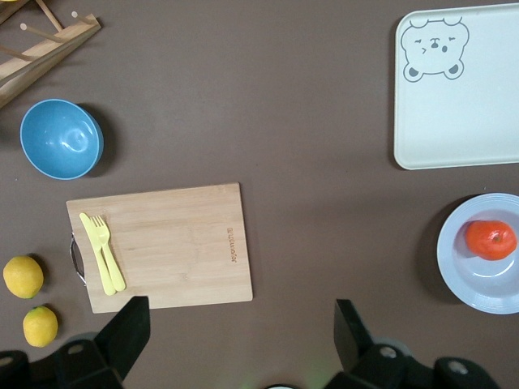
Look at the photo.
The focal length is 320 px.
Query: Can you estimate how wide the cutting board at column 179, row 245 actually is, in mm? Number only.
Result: 324
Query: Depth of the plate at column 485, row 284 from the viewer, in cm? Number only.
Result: 61.8
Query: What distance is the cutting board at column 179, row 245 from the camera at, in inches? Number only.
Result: 23.9
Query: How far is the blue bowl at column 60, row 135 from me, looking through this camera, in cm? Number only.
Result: 56.2
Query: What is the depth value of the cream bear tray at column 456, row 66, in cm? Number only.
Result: 54.3
